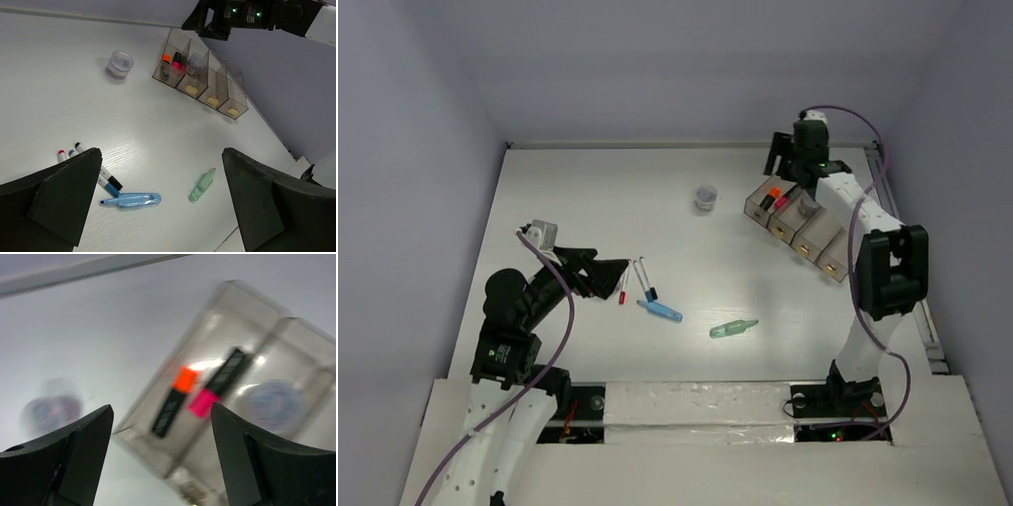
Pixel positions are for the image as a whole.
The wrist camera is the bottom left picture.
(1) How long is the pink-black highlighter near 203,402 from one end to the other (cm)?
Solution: 10.3
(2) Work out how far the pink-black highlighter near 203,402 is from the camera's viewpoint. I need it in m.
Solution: 0.269
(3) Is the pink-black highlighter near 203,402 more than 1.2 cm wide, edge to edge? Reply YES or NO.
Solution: YES
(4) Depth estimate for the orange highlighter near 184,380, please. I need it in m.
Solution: 0.277
